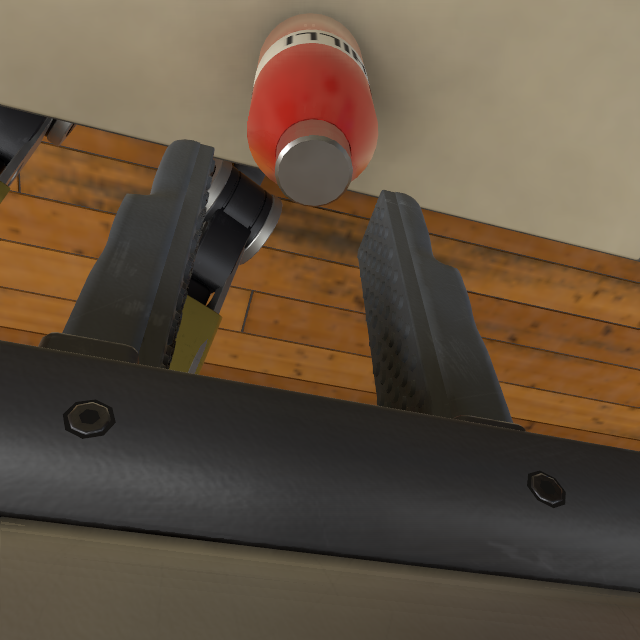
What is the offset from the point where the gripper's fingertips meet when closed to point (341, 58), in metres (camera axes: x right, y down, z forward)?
(0.014, -0.055, 0.042)

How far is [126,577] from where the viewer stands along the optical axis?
0.047 meters

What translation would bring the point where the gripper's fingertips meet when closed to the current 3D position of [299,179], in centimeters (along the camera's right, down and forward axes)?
(0.1, -1.1, 2.2)

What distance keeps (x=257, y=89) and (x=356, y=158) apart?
3.9cm

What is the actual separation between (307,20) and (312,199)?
0.085 metres

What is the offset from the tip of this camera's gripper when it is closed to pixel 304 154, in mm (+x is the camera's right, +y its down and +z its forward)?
(3, -17, 17)

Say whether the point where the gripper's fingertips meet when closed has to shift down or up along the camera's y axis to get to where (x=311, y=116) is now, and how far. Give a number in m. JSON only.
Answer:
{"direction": "up", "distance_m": 0.029}

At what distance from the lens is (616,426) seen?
173.5 cm

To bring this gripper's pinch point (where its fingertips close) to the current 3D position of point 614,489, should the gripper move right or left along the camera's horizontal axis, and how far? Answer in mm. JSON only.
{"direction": "right", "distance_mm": 43}

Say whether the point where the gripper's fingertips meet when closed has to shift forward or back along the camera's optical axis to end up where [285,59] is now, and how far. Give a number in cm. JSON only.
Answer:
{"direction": "forward", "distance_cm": 3.9}

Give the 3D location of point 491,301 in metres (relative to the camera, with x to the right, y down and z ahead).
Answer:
(0.409, -0.044, 1.421)

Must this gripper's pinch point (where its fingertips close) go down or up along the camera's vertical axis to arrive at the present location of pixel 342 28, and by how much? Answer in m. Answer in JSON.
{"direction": "up", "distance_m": 0.080}

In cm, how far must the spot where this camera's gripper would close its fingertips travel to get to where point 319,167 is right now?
2.5

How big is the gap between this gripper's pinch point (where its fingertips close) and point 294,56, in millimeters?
66

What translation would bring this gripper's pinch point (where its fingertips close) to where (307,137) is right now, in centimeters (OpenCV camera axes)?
(0.4, -2.1, 1.4)

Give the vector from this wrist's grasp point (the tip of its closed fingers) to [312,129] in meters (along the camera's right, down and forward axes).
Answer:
(0.005, -0.024, 0.017)

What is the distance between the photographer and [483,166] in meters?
0.271

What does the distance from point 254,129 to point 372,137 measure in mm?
37

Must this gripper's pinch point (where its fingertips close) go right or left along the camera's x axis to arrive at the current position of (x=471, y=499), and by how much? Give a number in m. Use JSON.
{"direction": "right", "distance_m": 0.024}

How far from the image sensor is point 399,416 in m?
0.070
